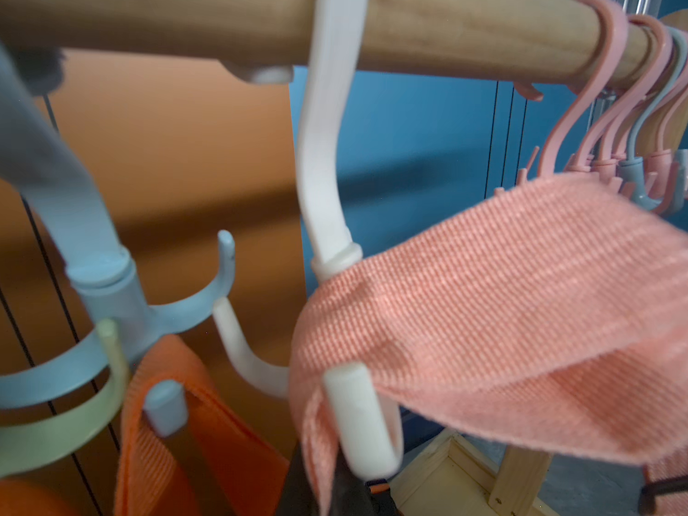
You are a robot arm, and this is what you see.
camera range to point column 82, row 104: 23.5 cm.
d(point column 230, row 133, the white hook at pixel column 319, row 178): 26.1 cm.
point column 230, row 133 depth: 29.5 cm.
estimated depth of the white hook at pixel column 319, row 178: 7.6 cm.
point column 596, row 33 distance from point column 82, row 104: 33.1 cm.
est. distance point column 1, row 265 to point column 396, row 30: 34.1 cm.
point column 422, row 455 or point column 1, row 265 in front: Point column 1, row 265.
